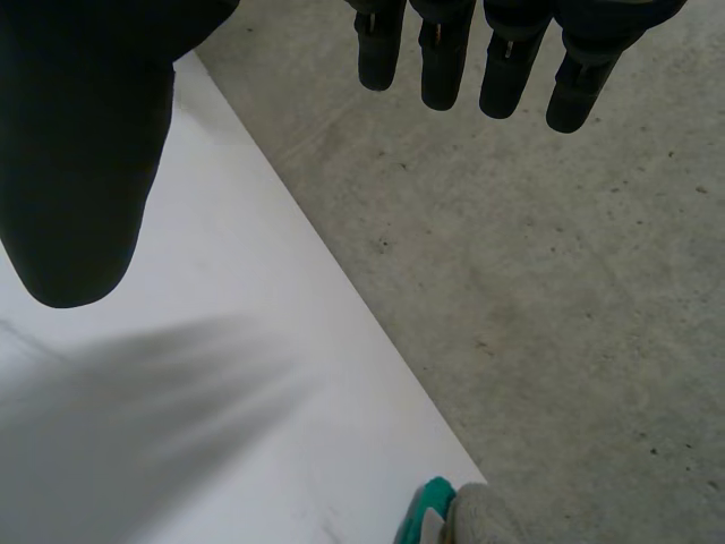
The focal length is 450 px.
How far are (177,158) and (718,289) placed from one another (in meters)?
0.65

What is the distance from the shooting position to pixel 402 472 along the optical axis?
42.7 cm

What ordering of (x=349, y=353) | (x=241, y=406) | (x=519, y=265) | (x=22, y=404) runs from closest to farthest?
(x=22, y=404), (x=241, y=406), (x=349, y=353), (x=519, y=265)

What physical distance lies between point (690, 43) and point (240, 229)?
59.7 centimetres

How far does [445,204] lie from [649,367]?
0.34 metres

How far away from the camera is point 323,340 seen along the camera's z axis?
1.527 feet

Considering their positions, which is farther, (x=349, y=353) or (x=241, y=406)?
(x=349, y=353)

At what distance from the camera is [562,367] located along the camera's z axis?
60.5 centimetres

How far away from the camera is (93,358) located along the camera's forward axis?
223 mm

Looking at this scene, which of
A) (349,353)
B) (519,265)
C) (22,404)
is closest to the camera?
(22,404)

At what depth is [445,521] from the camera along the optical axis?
1.096 ft

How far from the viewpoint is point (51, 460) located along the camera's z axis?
17.8 cm

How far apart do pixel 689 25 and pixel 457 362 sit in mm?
525

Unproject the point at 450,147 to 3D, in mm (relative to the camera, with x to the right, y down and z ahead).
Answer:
(132, -174, 643)

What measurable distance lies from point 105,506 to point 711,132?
2.325 ft

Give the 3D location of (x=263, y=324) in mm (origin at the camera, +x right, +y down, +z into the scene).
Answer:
(-81, 48, 381)

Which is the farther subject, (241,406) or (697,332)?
(697,332)

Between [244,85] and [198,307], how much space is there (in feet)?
1.77

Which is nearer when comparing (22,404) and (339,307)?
(22,404)

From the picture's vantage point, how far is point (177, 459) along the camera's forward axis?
0.744 feet

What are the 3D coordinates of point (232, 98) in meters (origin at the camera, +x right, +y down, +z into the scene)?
(-0.210, -0.285, 0.743)

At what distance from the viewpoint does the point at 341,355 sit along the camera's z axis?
48.3cm

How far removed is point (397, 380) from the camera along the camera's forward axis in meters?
0.59
